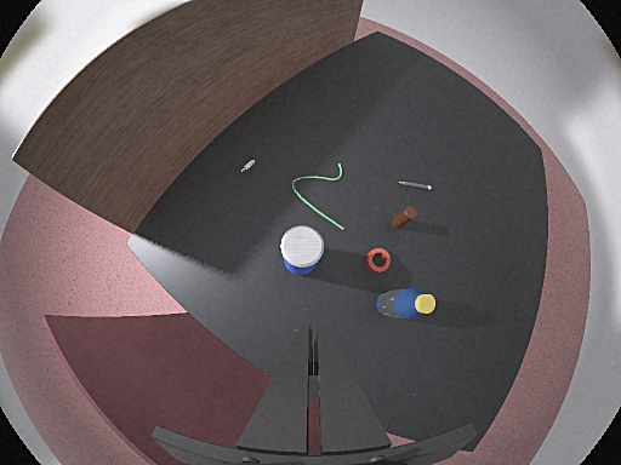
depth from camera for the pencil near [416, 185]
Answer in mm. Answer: 517 millimetres
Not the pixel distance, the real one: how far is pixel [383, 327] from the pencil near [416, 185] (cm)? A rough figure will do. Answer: 36 centimetres
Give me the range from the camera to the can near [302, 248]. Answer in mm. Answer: 333 millimetres
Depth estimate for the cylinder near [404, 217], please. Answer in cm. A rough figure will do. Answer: 43 centimetres
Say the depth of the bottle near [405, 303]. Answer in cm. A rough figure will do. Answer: 32 centimetres
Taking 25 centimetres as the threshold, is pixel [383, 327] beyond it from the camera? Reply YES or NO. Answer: YES
